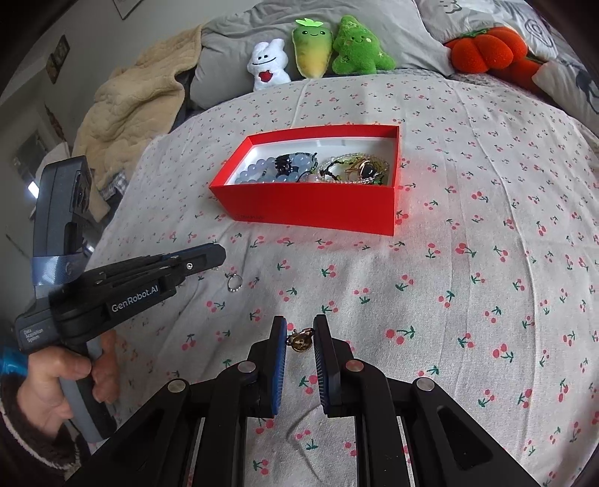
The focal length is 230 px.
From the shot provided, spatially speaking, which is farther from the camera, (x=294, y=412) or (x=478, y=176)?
(x=478, y=176)

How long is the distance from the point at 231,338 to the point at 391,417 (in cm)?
14.7

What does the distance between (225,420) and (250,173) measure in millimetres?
231

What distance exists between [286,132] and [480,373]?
281mm

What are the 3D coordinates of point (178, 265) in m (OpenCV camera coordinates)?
(-0.079, 0.001, 0.135)

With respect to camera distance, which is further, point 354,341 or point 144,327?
point 144,327

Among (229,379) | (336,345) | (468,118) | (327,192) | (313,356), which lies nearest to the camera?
(229,379)

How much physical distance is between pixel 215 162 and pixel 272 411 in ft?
1.241

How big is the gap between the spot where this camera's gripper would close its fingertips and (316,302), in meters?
0.042

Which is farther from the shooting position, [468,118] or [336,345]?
[468,118]

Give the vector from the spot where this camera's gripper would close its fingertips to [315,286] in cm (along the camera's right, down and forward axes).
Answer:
(1.0, -1.9, 4.7)

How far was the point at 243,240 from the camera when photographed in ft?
0.752

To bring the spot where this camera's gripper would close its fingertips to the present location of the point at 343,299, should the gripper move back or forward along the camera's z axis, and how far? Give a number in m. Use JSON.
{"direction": "forward", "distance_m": 0.035}

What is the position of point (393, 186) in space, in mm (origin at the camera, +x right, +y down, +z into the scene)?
(62, -52, 141)

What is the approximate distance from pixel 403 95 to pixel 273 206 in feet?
1.015

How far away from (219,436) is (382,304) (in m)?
0.134

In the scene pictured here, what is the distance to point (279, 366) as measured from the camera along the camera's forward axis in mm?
78

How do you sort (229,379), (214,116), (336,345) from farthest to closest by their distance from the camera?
(214,116) → (336,345) → (229,379)

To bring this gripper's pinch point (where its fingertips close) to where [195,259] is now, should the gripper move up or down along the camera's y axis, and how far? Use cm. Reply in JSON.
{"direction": "up", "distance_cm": 4.0}

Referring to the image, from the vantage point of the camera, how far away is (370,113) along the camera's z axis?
0.282 m

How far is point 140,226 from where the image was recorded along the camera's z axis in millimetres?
325

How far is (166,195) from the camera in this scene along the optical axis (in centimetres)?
35.6

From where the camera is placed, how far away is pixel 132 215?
376 mm

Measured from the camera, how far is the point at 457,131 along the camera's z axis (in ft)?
0.774

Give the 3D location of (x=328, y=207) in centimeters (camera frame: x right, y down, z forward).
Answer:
(2.2, -4.6, 18.4)

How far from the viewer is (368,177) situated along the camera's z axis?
170mm

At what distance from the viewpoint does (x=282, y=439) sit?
11.1 centimetres
